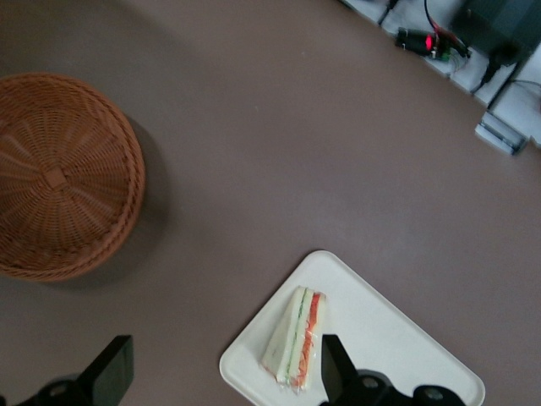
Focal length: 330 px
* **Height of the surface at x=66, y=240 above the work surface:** 1.6 centimetres.
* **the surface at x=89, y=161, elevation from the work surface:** 1.9 centimetres.
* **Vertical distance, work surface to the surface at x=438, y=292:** 0.0 centimetres.
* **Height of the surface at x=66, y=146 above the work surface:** 1.9 centimetres.
